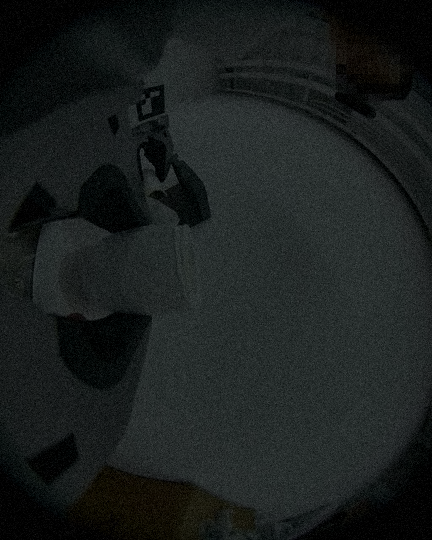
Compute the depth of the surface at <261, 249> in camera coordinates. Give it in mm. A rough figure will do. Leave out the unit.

258

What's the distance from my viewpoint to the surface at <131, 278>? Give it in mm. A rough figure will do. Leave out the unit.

67

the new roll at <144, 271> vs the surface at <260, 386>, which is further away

surface at <260, 386>

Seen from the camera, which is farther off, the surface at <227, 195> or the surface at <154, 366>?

surface at <227, 195>

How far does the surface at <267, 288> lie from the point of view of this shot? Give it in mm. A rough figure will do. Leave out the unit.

237

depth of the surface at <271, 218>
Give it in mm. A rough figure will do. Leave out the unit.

273

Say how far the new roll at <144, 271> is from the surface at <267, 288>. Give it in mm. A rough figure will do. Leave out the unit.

224

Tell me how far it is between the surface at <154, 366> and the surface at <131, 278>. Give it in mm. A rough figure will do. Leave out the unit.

267

